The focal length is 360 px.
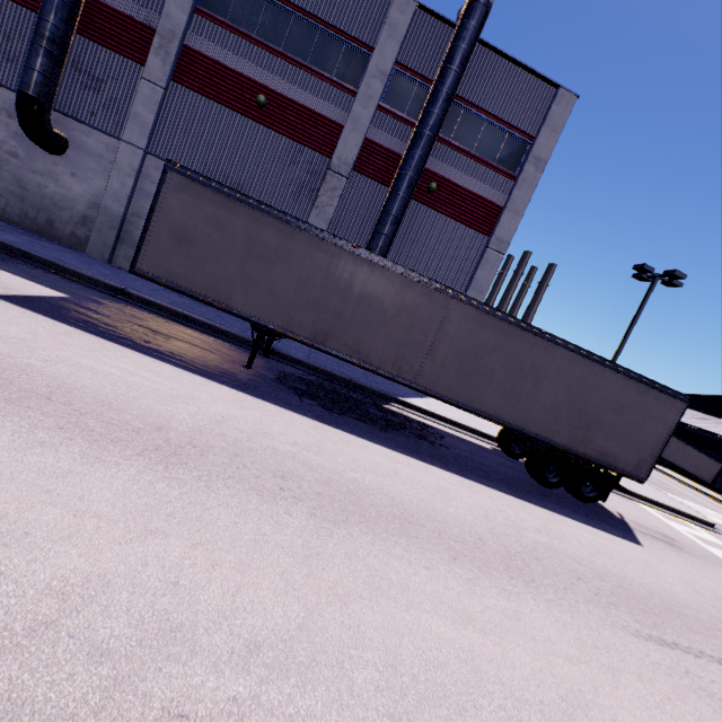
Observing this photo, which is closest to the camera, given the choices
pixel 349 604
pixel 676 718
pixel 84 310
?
pixel 349 604

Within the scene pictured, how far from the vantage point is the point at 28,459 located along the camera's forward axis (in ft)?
11.2

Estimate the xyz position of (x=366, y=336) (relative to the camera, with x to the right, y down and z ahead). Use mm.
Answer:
(133, -636, 9469)

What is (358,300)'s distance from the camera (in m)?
9.31

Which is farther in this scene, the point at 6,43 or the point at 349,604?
the point at 6,43

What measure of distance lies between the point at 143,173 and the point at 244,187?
411cm

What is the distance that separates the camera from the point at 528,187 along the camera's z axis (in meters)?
16.6

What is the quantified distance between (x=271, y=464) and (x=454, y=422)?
9.41m

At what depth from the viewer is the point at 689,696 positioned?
13.3 feet

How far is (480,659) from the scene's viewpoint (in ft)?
10.9

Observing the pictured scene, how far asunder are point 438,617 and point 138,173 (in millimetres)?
18351

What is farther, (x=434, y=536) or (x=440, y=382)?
(x=440, y=382)

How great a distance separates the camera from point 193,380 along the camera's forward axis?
7.11m

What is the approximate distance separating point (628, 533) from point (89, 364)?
42.0ft

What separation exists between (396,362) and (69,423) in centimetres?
699

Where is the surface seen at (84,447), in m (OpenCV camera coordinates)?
(-2.98, 0.93, 3.89)

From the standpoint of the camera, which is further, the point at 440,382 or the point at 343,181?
the point at 343,181

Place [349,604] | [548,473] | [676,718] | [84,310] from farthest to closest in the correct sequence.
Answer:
[548,473] > [84,310] > [676,718] > [349,604]

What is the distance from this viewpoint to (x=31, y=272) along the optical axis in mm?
9898

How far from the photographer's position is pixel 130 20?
1423 cm

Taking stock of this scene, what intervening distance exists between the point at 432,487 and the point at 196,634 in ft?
16.6

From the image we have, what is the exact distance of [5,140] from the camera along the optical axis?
1448cm

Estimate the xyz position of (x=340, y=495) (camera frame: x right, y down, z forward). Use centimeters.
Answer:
(-30, 192, 515)
